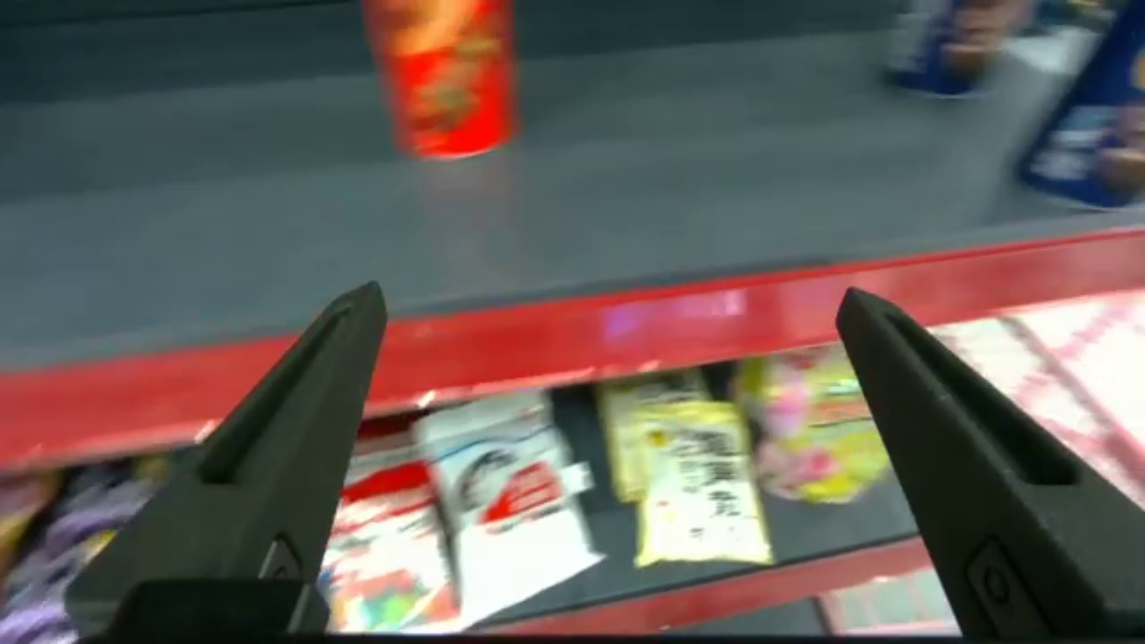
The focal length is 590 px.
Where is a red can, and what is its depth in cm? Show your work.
Location: (444, 77)
Edges: (385, 78), (512, 78)
Span in pixels = 512 - 385 = 127 px
Actual span: about 7.5 cm
Depth = focal length * actual span / span in pixels = 590 * 7.5 / 127 = 34.8 cm
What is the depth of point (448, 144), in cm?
35.9
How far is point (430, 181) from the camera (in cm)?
35.0
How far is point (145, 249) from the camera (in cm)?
31.1
